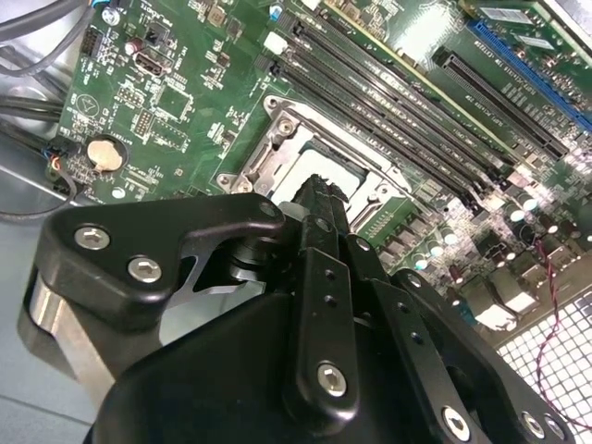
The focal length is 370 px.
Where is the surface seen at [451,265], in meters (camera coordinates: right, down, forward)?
(0.109, 0.032, 0.254)

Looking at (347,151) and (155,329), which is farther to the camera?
(347,151)

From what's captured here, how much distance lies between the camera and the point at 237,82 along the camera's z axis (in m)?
0.192

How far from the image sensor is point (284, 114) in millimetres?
196

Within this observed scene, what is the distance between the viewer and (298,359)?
0.064 m

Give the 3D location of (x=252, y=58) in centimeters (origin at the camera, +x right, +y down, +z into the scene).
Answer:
(-2.1, -8.2, 18.5)

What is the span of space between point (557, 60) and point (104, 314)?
16.5cm

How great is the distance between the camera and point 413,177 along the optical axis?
0.715ft

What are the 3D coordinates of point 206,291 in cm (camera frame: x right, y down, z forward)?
(-2.5, 2.0, 10.4)

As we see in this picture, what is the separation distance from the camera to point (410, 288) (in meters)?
0.112

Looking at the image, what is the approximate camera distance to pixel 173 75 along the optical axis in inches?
7.52

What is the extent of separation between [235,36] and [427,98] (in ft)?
0.335

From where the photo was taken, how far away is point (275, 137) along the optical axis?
20.4 cm

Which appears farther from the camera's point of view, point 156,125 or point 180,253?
point 156,125

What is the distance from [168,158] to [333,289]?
0.537ft

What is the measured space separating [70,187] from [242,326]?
0.620 ft

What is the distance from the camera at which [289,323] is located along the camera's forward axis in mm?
79

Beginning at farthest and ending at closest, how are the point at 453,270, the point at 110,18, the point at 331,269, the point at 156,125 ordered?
1. the point at 453,270
2. the point at 156,125
3. the point at 110,18
4. the point at 331,269

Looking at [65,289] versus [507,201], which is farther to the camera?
[507,201]

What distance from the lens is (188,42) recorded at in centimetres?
18.2

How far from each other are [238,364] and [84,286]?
0.031m

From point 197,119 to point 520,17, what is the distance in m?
0.154

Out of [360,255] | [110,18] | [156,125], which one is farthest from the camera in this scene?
[156,125]
